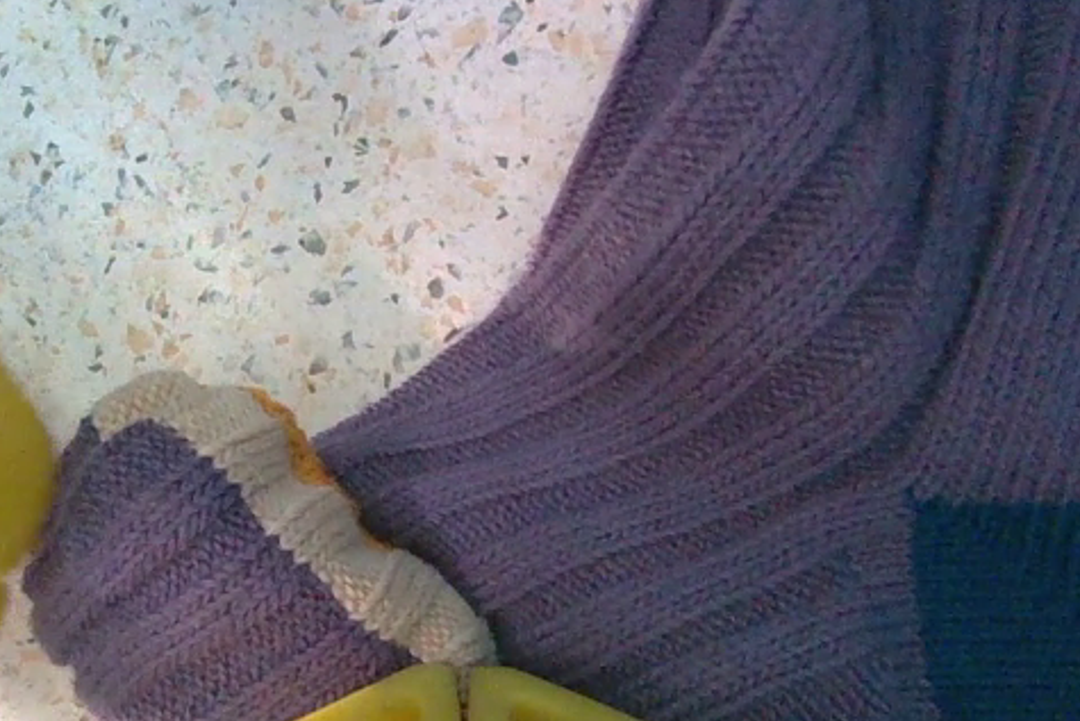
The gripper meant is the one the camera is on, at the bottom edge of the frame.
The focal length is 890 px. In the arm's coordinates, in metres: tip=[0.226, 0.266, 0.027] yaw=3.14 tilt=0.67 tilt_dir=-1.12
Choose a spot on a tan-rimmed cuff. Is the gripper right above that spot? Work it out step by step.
Tan-rimmed cuff: at (294, 490)
Spot straight below the gripper: (520, 678)
Offset right in the image ≈ -0.015 m
Offset up in the image ≈ 0.023 m
Image right, in the arm's axes = (cos(yaw), sin(yaw)) = (cos(3.14), sin(3.14)) = (-1.000, 0.002)
Image up, in the arm's axes = (-sin(yaw), cos(yaw)) = (-0.002, -1.000)
Move = offset right × image right + offset up × image up = -0.015 × (-1.000, 0.002) + 0.023 × (-0.002, -1.000) = (0.015, -0.023) m
Goal = tip + move = (0.226, 0.266) + (0.015, -0.023) = (0.241, 0.243) m
Length of the move = √(0.015² + (-0.023)²) = 0.027 m
Lined up (within 0.02 m)? 0.027 ≥ 0.02, so no
